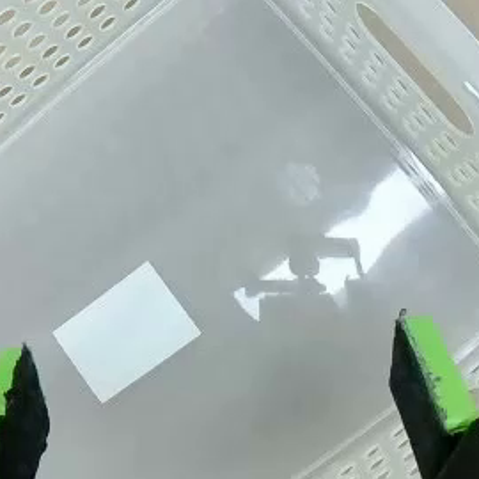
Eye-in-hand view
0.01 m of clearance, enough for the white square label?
No.
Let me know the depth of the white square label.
0.245 m.
